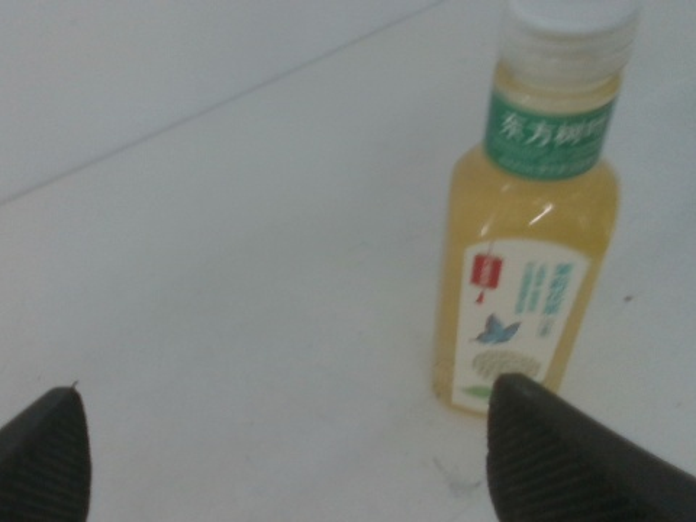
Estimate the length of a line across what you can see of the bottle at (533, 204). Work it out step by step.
Physical size ≈ 6.2 cm
Edges: (449, 195), (615, 213)
Apparent size = √((615 - 449)² + (213 - 195)²) = 167 px
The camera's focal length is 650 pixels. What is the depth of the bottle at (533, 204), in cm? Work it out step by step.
Distance = focal length × physical size / apparent size = 650 × 6.2 / 167 = 24.1 cm
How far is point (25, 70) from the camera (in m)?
0.445
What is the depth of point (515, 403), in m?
0.106
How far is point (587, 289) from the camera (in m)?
0.271
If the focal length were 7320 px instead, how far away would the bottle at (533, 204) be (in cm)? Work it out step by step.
Distance = focal length × physical size / apparent size = 7320 × 6.2 / 167 = 271.8 cm
